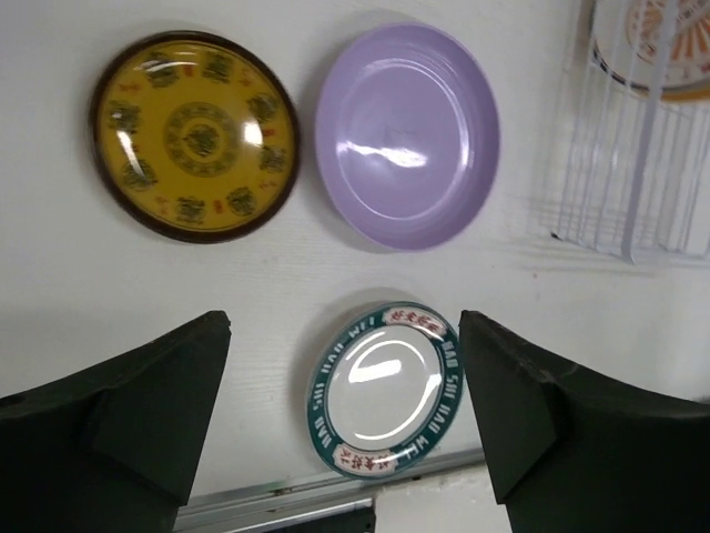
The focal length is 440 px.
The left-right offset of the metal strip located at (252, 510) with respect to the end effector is 0.093 metres left.
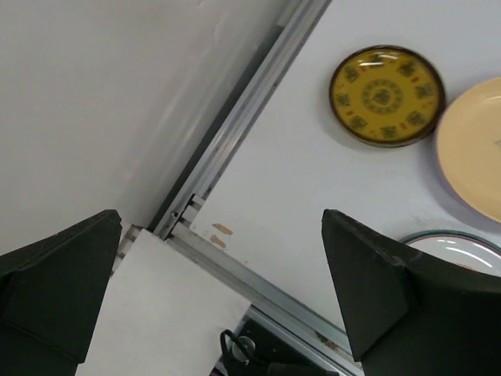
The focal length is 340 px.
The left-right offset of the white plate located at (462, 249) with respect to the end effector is 0.283 metres right.
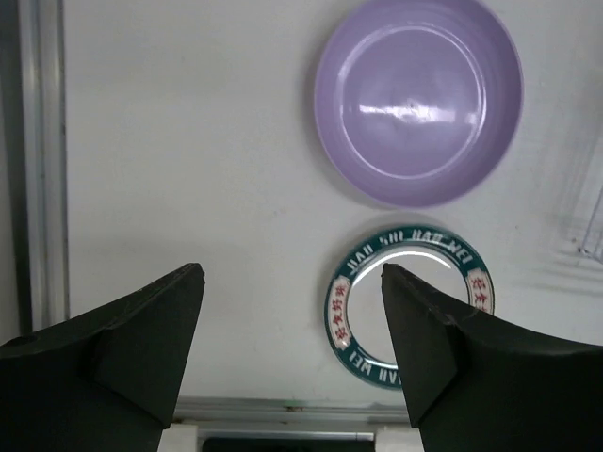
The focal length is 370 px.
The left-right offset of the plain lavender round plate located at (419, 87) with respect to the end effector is 0.118 metres right.
